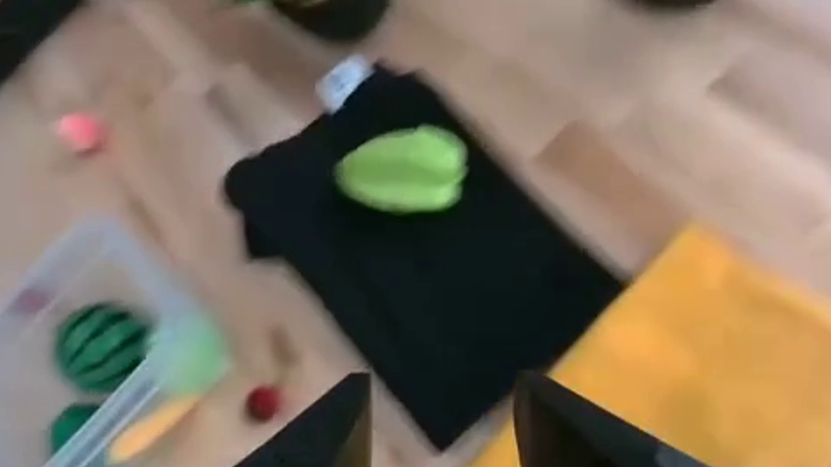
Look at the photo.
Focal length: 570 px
**Question:** Drag the striped green melon horizontally toward the nearest side edge of the frame. Which of its sides is at the front, left or right? Return JSON.
**Answer:** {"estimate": "left"}

**Question:** Moving the striped green melon away from the photo's centre by pulling: which side is the puller on, left or right? Return JSON.
**Answer:** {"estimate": "left"}

